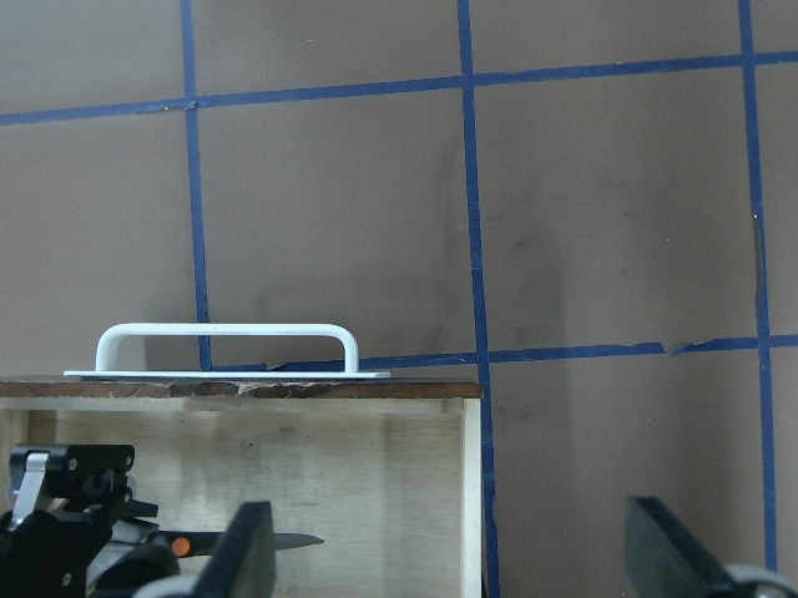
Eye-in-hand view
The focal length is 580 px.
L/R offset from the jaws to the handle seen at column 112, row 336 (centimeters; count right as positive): -19.9
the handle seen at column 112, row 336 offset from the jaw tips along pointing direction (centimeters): 21.5
